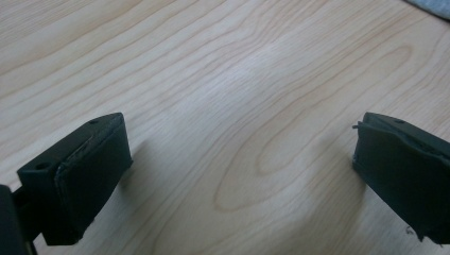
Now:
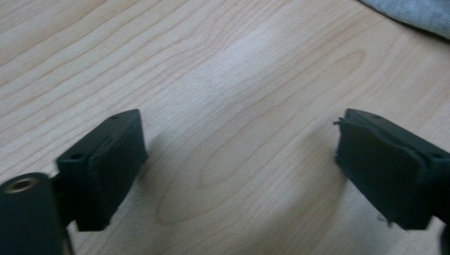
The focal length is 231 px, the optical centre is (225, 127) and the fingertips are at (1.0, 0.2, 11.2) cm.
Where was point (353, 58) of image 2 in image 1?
[402, 52]
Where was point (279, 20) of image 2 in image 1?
[324, 16]
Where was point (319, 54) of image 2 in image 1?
[367, 48]
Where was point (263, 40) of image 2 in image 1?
[309, 34]
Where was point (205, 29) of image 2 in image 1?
[252, 22]
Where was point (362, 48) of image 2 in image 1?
[409, 43]
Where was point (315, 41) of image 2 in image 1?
[362, 36]
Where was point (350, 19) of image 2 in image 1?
[395, 16]
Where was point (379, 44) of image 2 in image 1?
[425, 39]
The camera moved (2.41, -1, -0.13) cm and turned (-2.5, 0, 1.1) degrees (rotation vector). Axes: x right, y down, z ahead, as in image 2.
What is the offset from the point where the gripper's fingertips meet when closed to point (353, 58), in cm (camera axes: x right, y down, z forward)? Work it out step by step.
Same point in image 1: (402, 52)
Lens distortion: small
With the camera's turn undone = (402, 52) rotated by (2.5, 0, -1.1) degrees = (403, 37)
Disparity in x = 403 - 353 = 50 px
Pixels from centre = 403 - 225 = 178 px
Depth = (focal length · move right - pixels from centre · move ahead) / disparity = (231 · 2.41 - 178 · (-0.13)) / 50 = (556.71 - (-23.14)) / 50 = 579.85 / 50 = 11.6 cm
Right of the camera = (x - centre x) · depth / focal length = (353 - 225) · 11.6 / 231 = 6.4 cm
Down from the camera = (y - centre y) · depth / focal length = (58 - 127) · 11.6 / 231 = -3.5 cm
Offset = (right, down, depth) - fingertips = (6.4, -3.5, 11.6) - (1.0, 0.2, 11.2) = (5.4, -3.7, 0.4) cm
Between the fingers? no
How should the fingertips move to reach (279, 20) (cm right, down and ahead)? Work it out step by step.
Same point in image 1: (324, 16)
Lens distortion: small
With the camera's turn undone = (324, 16) rotated by (2.5, 0, -1.1) degrees = (324, 1)
Disparity in x = 324 - 279 = 45 px
Pixels from centre = 324 - 225 = 99 px
Depth = (focal length · move right - pixels from centre · move ahead) / disparity = (231 · 2.41 - 99 · (-0.13)) / 45 = (556.71 - (-12.87)) / 45 = 569.58 / 45 = 12.7 cm
Right of the camera = (x - centre x) · depth / focal length = (279 - 225) · 12.7 / 231 = 3.0 cm
Down from the camera = (y - centre y) · depth / focal length = (20 - 127) · 12.7 / 231 = -5.9 cm
Offset = (right, down, depth) - fingertips = (3.0, -5.9, 12.7) - (1.0, 0.2, 11.2) = (2.0, -6.1, 1.5) cm
Between the fingers? no
